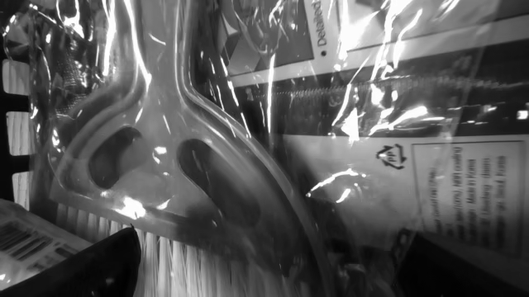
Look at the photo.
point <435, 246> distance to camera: 7.7 centimeters
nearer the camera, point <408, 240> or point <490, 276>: Point <490, 276>
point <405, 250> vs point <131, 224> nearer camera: Point <405, 250>
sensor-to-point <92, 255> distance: 7.1 centimeters
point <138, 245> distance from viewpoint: 9.6 centimeters
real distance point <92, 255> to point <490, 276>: 10.0 centimeters
